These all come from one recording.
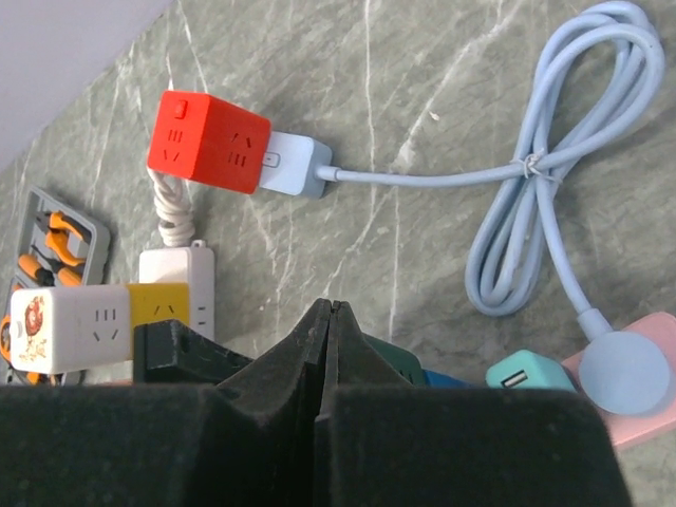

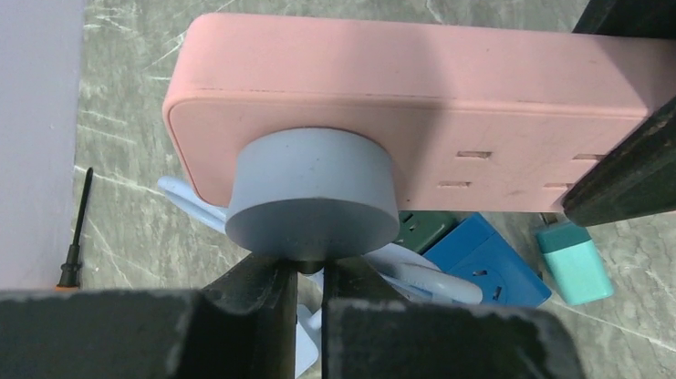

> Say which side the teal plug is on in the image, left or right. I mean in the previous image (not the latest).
right
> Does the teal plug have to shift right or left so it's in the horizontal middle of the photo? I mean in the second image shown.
left
